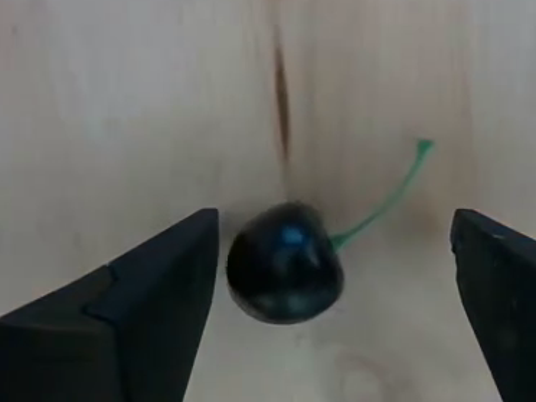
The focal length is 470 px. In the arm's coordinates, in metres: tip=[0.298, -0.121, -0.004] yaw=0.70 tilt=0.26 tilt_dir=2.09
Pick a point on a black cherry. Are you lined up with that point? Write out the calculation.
Black cherry: at (284, 264)
Where the gripper would land: (332, 231)
Error right in the picture: about -0.012 m
Error up in the picture: about -0.005 m
Picture right, in the arm's axes = (cos(yaw), sin(yaw)) = (cos(0.70), sin(0.70)) = (0.765, 0.644)
Picture up, in the arm's axes = (-sin(yaw), cos(yaw)) = (-0.644, 0.765)
Move = error right * picture right + error up * picture up = -0.012 * (0.765, 0.644) + (-0.005) * (-0.644, 0.765) = (-0.006, -0.012) m
Target = tip + move = (0.298, -0.121) + (-0.006, -0.012) = (0.292, -0.133) m
Length of the move = sqrt((-0.006)^2 + (-0.012)^2) = 0.013 m
Lined up (within 0.02 m)? 0.013 < 0.02, so yes
